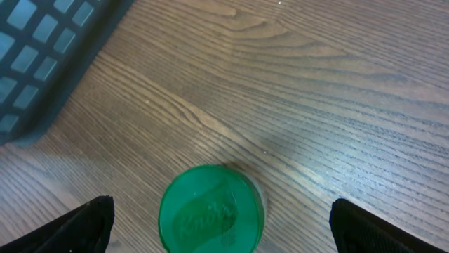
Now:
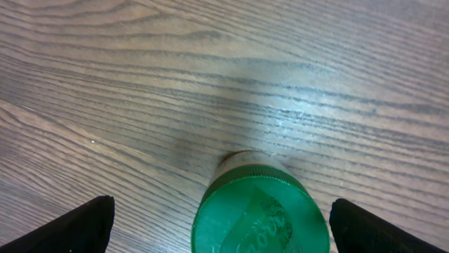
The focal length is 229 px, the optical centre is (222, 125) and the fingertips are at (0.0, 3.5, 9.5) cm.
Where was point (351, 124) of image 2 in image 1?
out of view
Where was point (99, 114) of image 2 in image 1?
[275, 129]
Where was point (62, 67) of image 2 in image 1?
[249, 85]
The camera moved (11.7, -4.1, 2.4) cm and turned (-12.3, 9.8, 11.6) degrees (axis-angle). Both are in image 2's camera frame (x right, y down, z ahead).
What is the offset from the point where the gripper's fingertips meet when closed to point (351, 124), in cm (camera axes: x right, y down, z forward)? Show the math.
In image 1: out of view, so can't triangulate
Depth ≈ 18.1 cm
Right of the camera = (x - centre x) × depth / focal length = (351 - 222) × 18.1 / 229 = 10.2 cm
Down from the camera = (y - centre y) × depth / focal length = (124 - 125) × 18.1 / 229 = -0.1 cm
From the fingertips = (right, down, depth) - fingertips = (10.2, -0.1, 18.1) - (0.0, 3.5, 9.5) = (10.2, -3.6, 8.6) cm
Between the fingers? no
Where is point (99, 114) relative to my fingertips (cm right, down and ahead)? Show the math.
In image 1: (275, 129)
Lens distortion: small
Without the rotation = (275, 129) rotated by (12.3, -9.8, -11.6) degrees = (231, 73)
Parallax in x = 231 - 99 = 132 px
Pixels from centre = 231 - 222 = 9 px
Depth = (focal length × move right - pixels from centre × move ahead) / parallax = (229 × 11.7 - 9 × 2.4) / 132 = (2679.3 - 21.6) / 132 = 2657.7 / 132 = 20.1 cm
Right of the camera ≈ -10.9 cm
Down from the camera ≈ -1.0 cm
From the fingertips = (right, down, depth) - fingertips = (-10.9, -1.0, 20.1) - (0.0, 3.5, 9.5) = (-10.9, -4.5, 10.6) cm
Between the fingers? no
